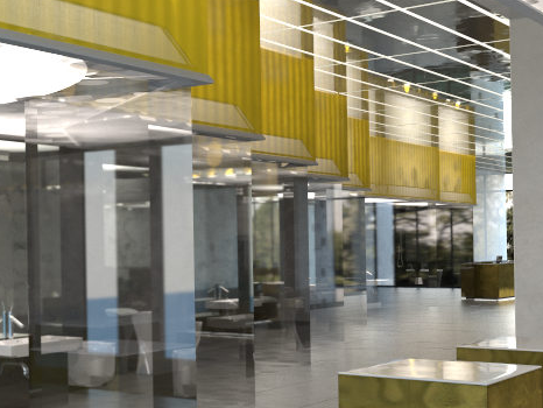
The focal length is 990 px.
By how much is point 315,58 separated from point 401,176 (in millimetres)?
16780

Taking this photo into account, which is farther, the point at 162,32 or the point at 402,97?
the point at 402,97

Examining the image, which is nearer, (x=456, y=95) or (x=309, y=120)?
(x=309, y=120)

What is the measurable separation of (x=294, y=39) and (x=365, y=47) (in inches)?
66.8

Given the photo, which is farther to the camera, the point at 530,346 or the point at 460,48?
the point at 460,48

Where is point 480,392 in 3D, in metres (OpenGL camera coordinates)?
(1.64, -1.55, -8.70)

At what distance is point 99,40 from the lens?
27.0ft

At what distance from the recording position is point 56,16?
7.75 metres

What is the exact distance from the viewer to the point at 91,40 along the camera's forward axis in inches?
320

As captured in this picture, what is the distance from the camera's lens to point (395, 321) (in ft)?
104

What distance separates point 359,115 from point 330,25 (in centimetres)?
1214

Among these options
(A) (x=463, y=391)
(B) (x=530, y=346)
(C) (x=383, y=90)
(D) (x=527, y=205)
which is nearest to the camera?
(A) (x=463, y=391)

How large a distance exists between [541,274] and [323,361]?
21.9 feet

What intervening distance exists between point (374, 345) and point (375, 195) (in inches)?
438

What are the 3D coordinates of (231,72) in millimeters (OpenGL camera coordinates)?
(-585, 1839, -14309)

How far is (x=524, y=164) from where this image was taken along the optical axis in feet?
48.4

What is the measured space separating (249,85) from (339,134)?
1015 centimetres

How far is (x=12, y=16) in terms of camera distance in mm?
7305

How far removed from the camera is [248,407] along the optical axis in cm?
1444

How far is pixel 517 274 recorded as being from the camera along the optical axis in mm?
14756

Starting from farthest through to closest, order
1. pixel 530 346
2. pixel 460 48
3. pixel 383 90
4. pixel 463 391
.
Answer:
1. pixel 383 90
2. pixel 460 48
3. pixel 530 346
4. pixel 463 391

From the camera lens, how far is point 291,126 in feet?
63.1

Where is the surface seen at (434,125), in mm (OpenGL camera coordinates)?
(4686, 2340, -32107)
